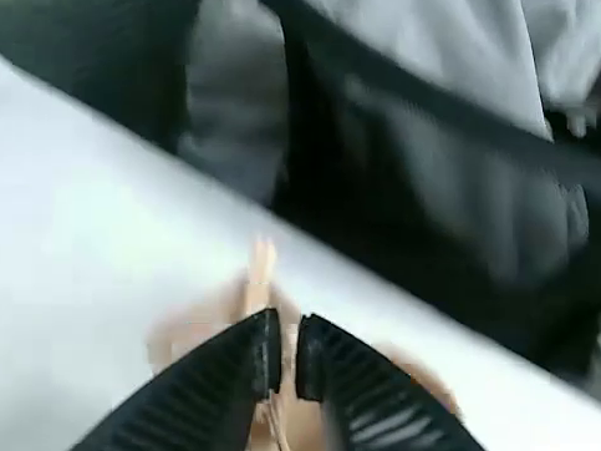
* **real distance the surface at [59, 212] to the surface at [335, 338] (meters):** 0.442
* **camera depth of the surface at [499, 408] (meters):** 0.433
* **d(the surface at [151, 226], the surface at [21, 243]) (meters):** 0.106
* **the surface at [151, 226] depth (from camera) (meters):** 0.511
* **the surface at [50, 384] → the surface at [314, 248] length (meters):** 0.240
* **depth of the surface at [21, 243] (meters):** 0.478
